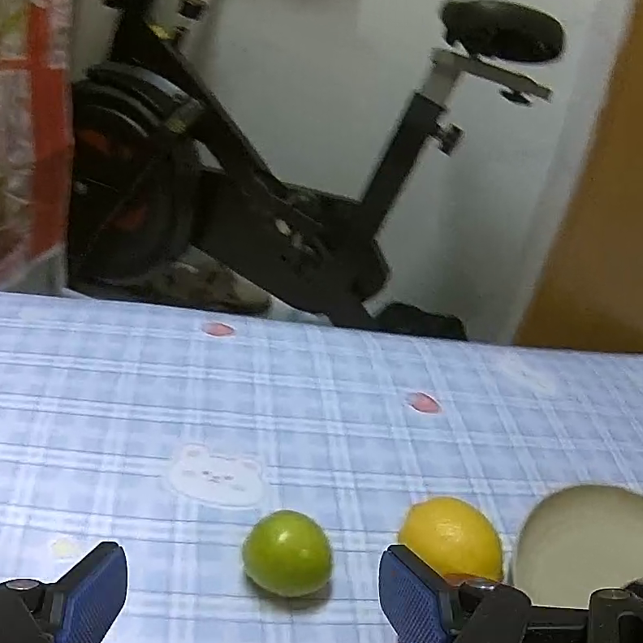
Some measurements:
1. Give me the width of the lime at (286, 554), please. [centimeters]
Around 4.8 cm, I'd say.
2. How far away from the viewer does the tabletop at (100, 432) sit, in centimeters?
I'd say 39.8 cm.
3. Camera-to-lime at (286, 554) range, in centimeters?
It's roughly 30.1 cm from the lens.
